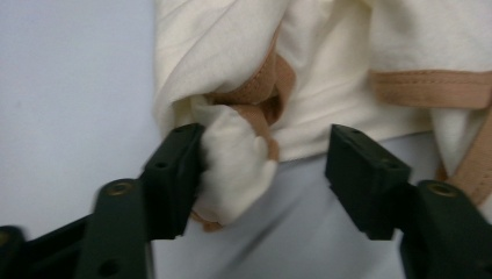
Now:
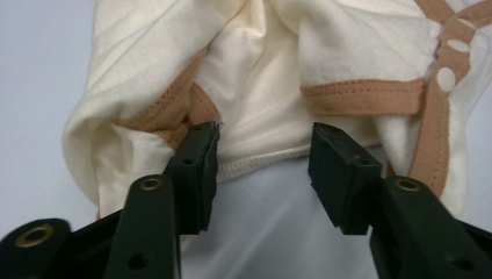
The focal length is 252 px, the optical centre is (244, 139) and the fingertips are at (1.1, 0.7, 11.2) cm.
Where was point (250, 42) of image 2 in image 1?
[320, 6]
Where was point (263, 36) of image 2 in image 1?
[332, 1]
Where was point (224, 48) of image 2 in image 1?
[296, 11]
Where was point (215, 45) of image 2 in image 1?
[288, 9]
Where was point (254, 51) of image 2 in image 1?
[323, 16]
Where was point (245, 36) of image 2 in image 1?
[316, 0]
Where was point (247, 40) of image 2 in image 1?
[318, 3]
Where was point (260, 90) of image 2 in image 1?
[325, 58]
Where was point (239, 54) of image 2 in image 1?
[310, 18]
